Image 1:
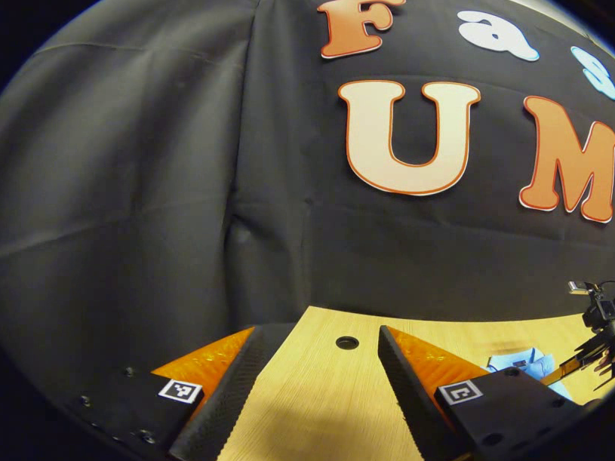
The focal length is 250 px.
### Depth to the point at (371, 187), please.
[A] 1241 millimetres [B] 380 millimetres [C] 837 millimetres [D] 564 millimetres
D

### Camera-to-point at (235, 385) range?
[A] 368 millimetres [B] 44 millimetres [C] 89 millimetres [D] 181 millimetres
C

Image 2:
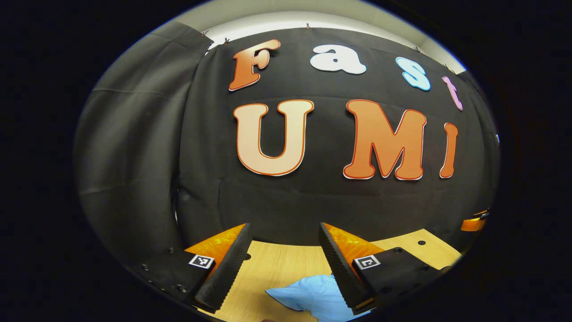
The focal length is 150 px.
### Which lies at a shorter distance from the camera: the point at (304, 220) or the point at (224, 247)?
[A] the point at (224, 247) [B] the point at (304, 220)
A

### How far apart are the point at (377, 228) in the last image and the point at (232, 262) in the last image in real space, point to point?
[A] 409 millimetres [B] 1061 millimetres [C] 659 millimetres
C

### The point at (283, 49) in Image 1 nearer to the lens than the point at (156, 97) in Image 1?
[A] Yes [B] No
B

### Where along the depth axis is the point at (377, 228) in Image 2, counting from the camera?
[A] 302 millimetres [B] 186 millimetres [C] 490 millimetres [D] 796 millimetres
C

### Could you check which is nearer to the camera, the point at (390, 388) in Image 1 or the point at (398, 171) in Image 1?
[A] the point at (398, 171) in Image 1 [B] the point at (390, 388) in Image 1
B

